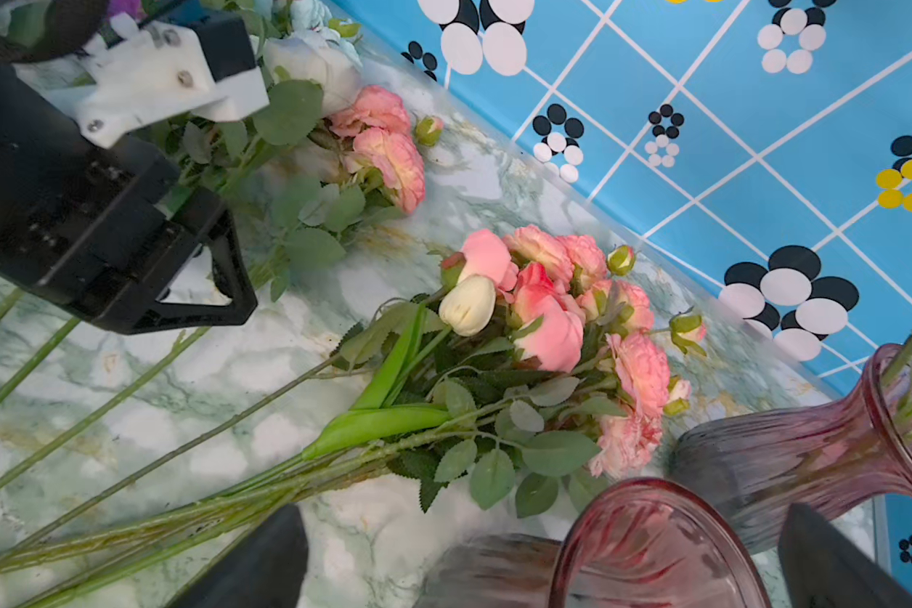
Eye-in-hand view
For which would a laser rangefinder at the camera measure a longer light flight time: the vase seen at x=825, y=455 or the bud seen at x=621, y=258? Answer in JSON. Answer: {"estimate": "the bud"}
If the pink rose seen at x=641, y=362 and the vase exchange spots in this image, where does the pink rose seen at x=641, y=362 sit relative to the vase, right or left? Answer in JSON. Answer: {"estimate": "right"}
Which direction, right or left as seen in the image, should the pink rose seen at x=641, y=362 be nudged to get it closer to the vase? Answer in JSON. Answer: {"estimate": "right"}
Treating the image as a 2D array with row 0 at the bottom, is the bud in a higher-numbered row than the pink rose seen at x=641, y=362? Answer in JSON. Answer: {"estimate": "yes"}
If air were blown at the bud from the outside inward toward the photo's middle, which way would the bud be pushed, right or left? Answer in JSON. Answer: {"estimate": "left"}
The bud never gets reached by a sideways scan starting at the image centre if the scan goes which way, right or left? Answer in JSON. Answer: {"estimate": "left"}
